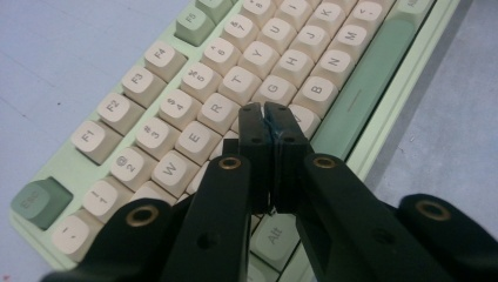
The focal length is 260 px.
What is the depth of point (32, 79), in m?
0.21
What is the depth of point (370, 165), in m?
0.12
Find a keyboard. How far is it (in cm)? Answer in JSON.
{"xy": [176, 93], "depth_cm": 13.1}
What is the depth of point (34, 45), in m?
0.22
